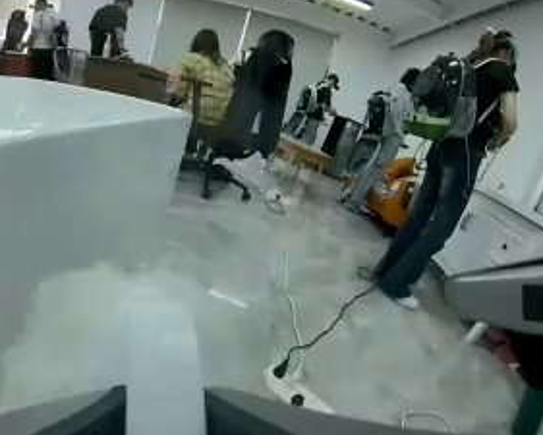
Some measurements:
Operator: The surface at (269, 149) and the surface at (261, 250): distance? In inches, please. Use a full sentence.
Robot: Measured point to point, the surface at (269, 149) and the surface at (261, 250) are 36.0 inches apart.
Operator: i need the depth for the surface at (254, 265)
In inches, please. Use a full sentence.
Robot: Along the camera's viewing axis, the surface at (254, 265) is 52.1 inches out.
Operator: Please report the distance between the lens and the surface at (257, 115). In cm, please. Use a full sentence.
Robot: The range from the camera to the surface at (257, 115) is 188.4 centimetres.
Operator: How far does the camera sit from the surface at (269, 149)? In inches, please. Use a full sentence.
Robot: Relative to the camera, the surface at (269, 149) sits at a depth of 84.8 inches.
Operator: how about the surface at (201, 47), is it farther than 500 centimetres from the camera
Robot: no
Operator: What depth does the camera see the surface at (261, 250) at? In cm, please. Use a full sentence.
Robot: From where the picture was taken, the surface at (261, 250) is about 150.5 centimetres away.
